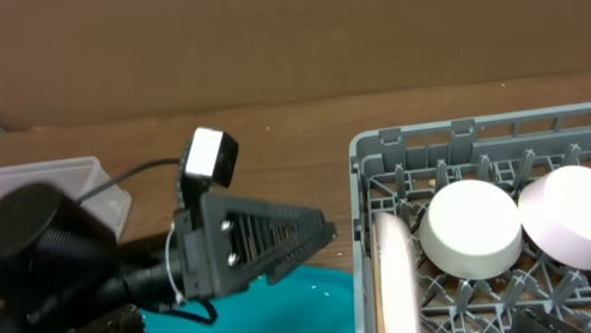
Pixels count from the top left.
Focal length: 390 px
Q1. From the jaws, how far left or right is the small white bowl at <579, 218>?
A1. 25.8 centimeters to the right.

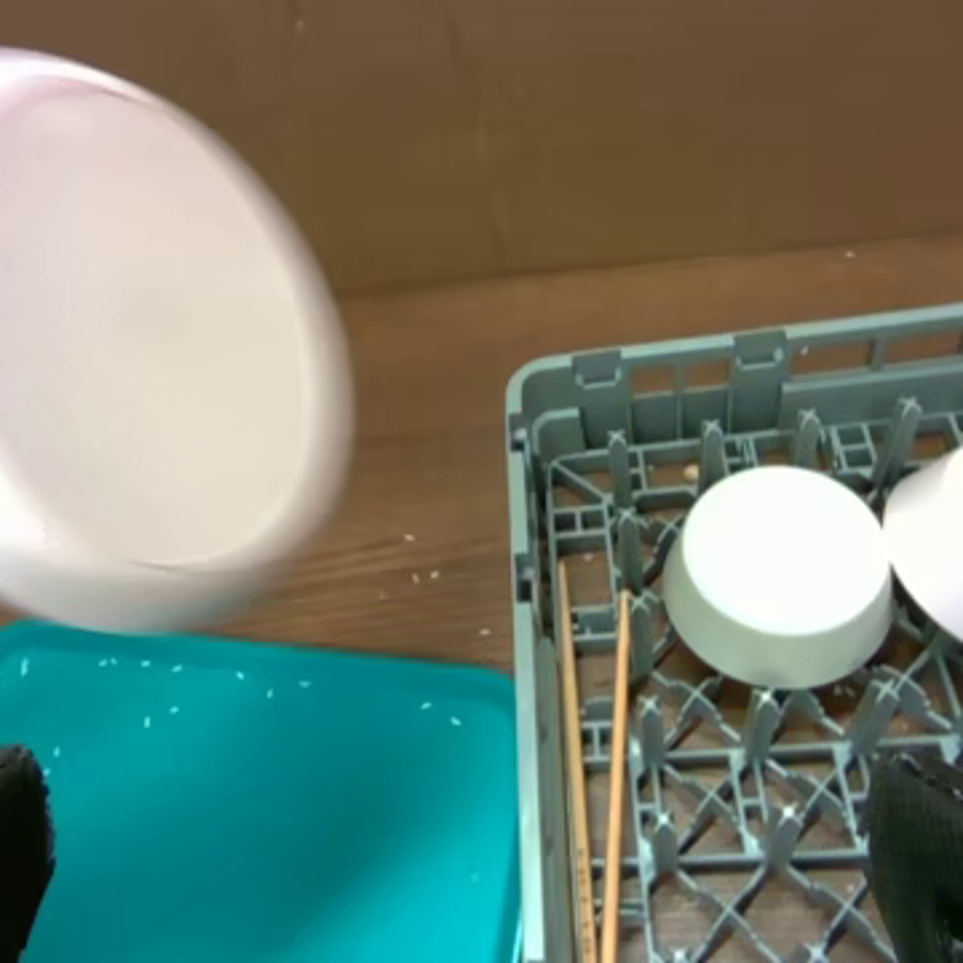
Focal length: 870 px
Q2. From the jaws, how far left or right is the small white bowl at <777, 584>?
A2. 15.3 centimeters to the right.

